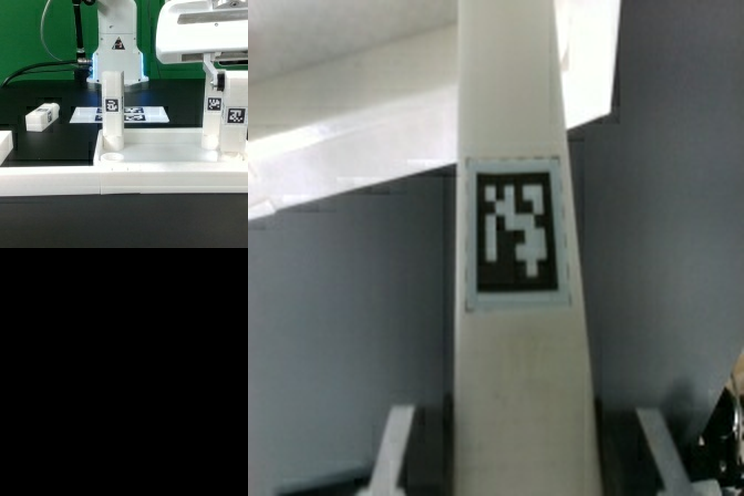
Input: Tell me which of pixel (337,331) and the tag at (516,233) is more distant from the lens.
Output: Pixel (337,331).
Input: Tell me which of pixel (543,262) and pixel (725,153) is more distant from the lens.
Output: Pixel (725,153).
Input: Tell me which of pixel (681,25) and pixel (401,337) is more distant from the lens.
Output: Pixel (401,337).
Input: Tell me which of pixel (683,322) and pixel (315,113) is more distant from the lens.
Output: Pixel (683,322).
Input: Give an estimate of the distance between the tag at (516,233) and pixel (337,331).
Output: 252 millimetres.
